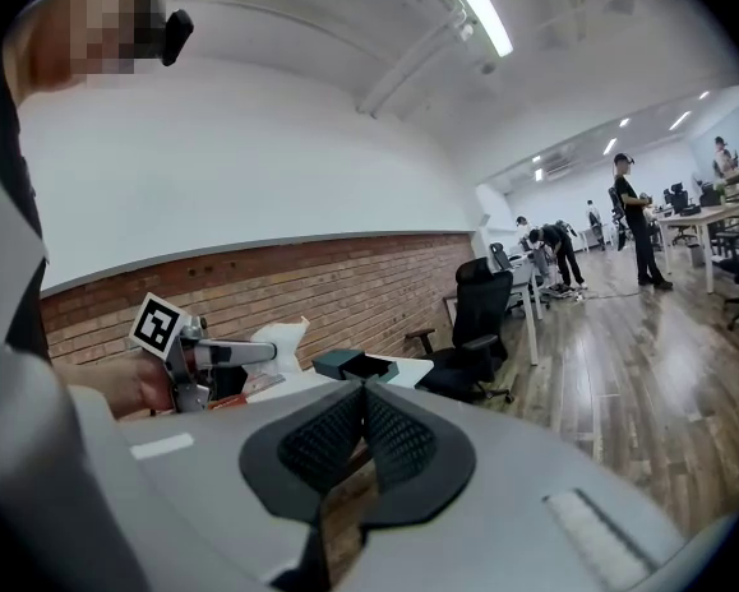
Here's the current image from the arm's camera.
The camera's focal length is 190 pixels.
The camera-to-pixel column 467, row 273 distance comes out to 138.7 centimetres.
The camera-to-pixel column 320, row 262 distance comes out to 112.8 centimetres.
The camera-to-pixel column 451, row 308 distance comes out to 189.7 centimetres.
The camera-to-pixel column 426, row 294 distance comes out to 174.7 centimetres.
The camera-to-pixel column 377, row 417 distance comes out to 9.1 centimetres.
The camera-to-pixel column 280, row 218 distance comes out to 86.3 centimetres.
